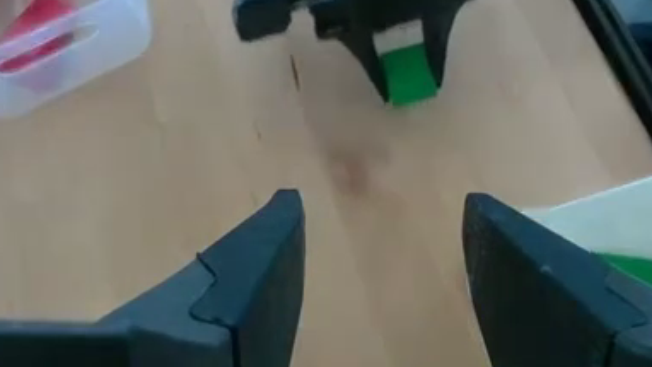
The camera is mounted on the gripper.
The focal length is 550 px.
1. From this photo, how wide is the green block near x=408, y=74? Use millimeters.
29 mm
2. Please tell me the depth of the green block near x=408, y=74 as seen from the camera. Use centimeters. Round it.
36 cm
